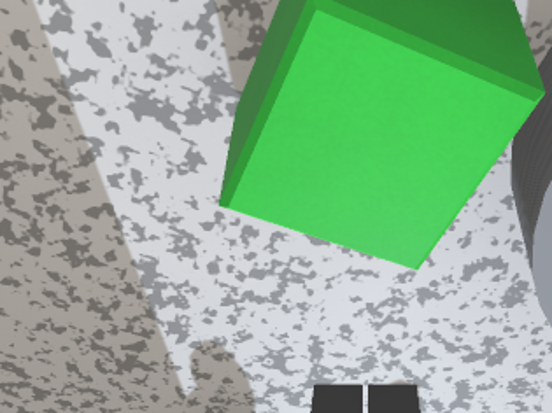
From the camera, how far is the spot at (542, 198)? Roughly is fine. Around 5 in
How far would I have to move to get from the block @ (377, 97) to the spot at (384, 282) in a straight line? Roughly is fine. Around 3 in
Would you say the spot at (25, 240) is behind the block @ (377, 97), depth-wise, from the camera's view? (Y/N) Y
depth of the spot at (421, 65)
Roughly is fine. Around 4 in
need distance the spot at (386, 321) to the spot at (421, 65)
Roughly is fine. Around 3 in
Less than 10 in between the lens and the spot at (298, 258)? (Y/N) Y
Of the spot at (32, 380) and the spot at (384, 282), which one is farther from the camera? The spot at (32, 380)
